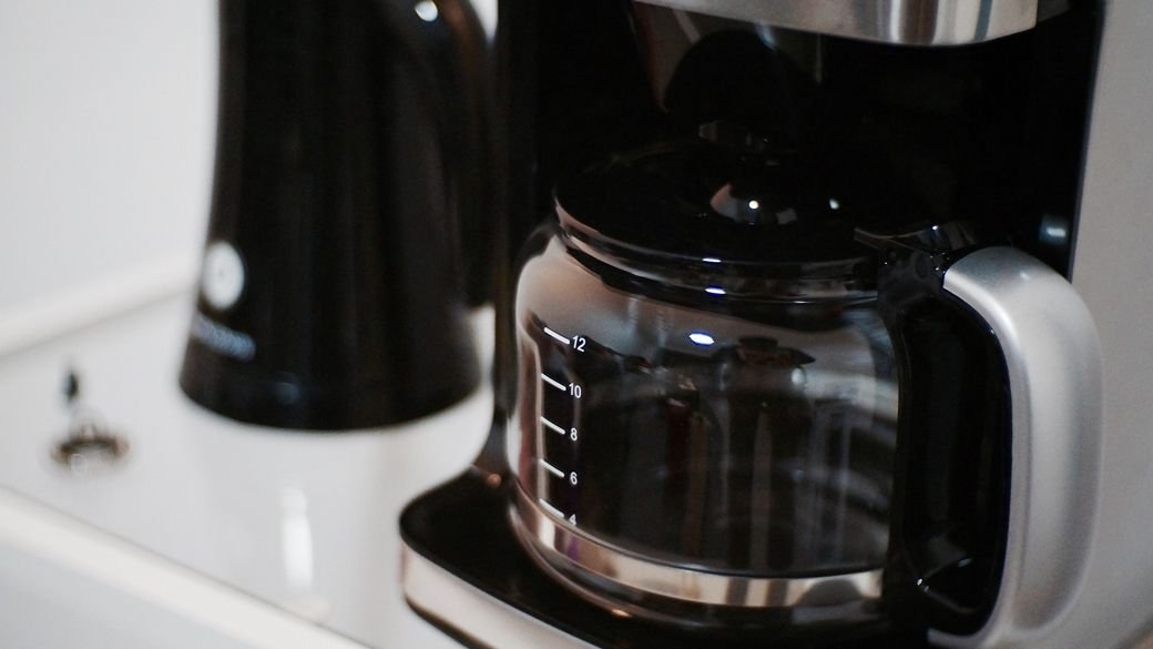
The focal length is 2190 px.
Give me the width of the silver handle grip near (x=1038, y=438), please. Approx. 1.1 inches.
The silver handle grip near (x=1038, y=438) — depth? Approx. 28.1 inches.
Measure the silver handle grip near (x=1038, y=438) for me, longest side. Approx. 5.0 inches.
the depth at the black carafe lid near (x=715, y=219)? Approx. 31.6 inches.
